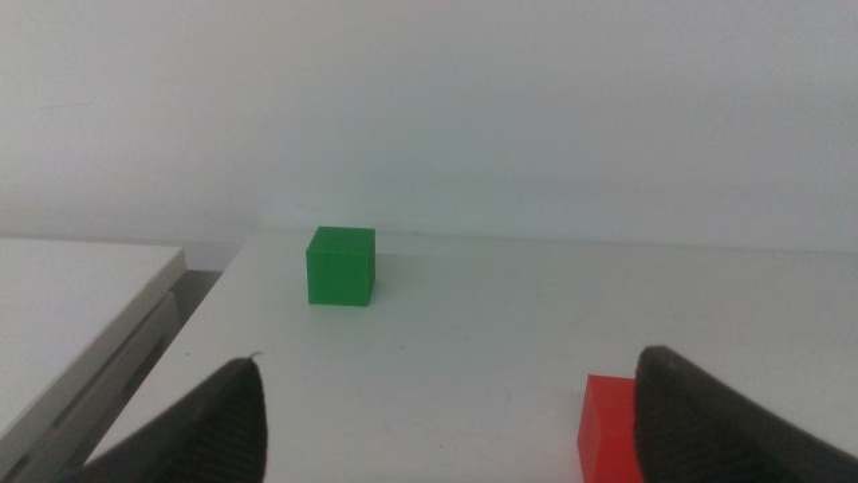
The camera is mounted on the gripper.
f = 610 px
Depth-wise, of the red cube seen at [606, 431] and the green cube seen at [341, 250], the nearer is the red cube.
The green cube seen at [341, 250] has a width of 0.06m.
